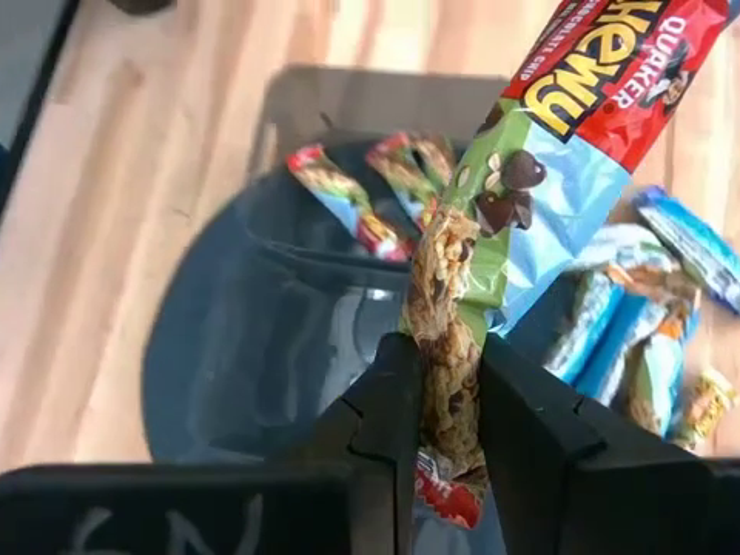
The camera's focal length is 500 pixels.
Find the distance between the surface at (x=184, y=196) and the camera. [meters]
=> 0.466 meters
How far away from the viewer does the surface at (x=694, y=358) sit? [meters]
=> 0.360 meters
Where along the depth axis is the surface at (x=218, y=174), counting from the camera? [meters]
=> 0.465 meters
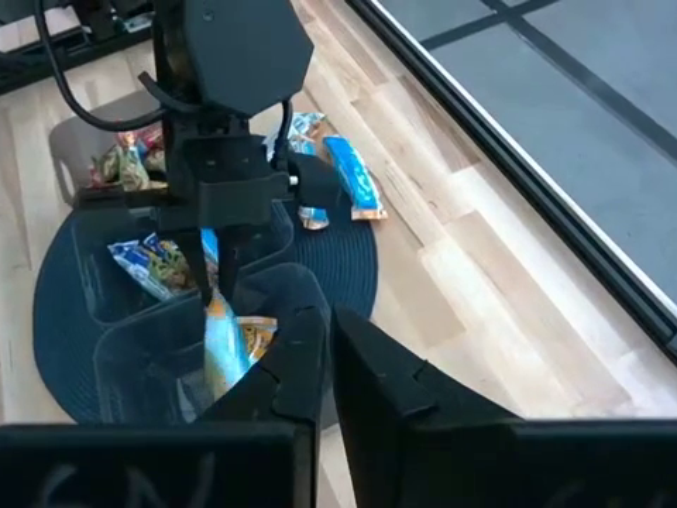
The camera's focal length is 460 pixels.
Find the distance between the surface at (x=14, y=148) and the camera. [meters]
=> 0.589 meters
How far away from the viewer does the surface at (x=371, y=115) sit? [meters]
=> 0.596 meters
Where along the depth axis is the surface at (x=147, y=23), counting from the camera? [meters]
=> 0.681 meters
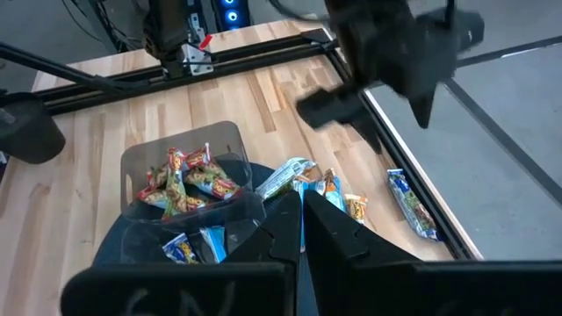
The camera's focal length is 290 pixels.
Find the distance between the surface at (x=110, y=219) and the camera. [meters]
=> 0.488 meters
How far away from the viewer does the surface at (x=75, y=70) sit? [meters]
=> 0.581 meters
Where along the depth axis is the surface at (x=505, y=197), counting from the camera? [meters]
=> 1.372 meters
